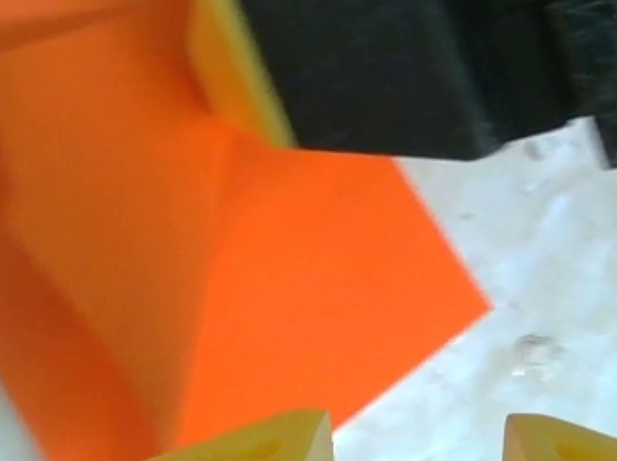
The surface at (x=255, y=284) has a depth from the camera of 173 mm.
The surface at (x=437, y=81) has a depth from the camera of 109 mm.
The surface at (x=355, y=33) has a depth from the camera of 114 mm.
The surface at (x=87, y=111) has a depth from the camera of 158 mm.
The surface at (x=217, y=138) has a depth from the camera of 168 mm.
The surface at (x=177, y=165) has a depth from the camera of 165 mm.
